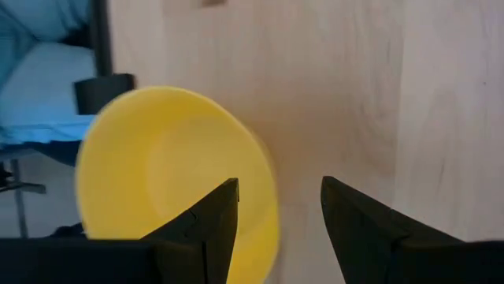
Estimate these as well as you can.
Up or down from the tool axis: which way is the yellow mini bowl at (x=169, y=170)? The gripper should go down.
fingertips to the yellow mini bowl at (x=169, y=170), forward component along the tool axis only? That'd be 64 millimetres.
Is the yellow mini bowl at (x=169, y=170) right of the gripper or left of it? Easy: left.
